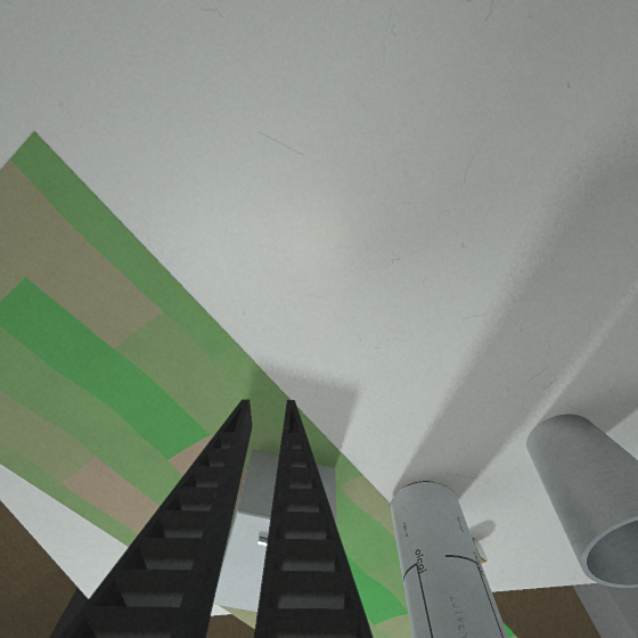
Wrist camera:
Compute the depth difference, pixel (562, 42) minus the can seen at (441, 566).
-0.064m
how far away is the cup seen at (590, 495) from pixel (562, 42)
0.224m
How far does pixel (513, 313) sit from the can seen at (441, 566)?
0.161m
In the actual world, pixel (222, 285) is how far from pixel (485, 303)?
0.156m
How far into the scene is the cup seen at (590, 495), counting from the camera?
0.194m
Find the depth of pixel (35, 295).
0.214m
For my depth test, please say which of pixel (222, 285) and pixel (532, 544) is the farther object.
pixel (532, 544)
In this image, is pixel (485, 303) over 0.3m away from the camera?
no
